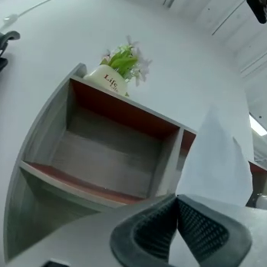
Q: Report the depth value at point [244, 77].
A: 4.917 metres
B: 2.415 metres
C: 1.186 metres
D: 10.015 metres
A: C
Q: Report the depth value at point [141, 178].
A: 3.273 metres
B: 1.553 metres
C: 0.737 metres
D: 0.349 metres
A: D
Q: Report the depth value at point [143, 98].
A: 0.448 metres
B: 0.966 metres
C: 2.082 metres
D: 0.208 metres
A: A
Q: Report the depth value at point [259, 93].
A: 0.796 metres
B: 2.769 metres
C: 1.828 metres
D: 1.207 metres
A: D
